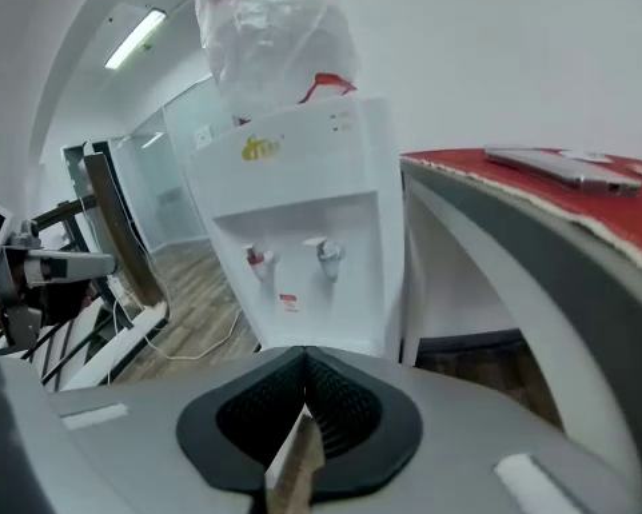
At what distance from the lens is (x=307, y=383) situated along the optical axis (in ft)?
0.332

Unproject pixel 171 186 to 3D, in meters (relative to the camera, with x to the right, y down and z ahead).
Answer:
(-2.523, -1.178, 2.761)

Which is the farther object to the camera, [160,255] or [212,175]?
[160,255]

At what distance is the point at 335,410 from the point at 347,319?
0.925 feet

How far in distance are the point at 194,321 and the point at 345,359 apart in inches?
58.81

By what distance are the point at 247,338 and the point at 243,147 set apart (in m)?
1.041

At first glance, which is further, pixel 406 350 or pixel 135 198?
pixel 135 198

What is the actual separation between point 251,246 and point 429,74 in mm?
543

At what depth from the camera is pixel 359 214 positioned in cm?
25.1

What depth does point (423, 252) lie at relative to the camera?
509mm

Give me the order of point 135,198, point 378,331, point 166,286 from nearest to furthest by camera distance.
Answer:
point 378,331 < point 166,286 < point 135,198

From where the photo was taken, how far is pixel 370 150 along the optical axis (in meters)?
0.184

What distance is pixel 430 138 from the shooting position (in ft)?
1.345

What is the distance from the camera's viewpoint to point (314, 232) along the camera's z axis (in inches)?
11.21

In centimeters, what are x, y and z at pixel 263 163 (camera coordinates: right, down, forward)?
(-6.7, -11.0, 21.5)

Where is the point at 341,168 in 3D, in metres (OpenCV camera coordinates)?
(0.022, -0.092, 0.200)

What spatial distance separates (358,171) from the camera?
19.8 cm

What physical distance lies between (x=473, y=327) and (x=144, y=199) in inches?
186.96

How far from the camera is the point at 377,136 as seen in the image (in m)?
0.177

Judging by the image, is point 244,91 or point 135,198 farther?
point 135,198

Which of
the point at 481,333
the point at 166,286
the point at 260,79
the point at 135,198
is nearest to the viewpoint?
the point at 260,79

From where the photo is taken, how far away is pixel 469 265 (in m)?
0.552
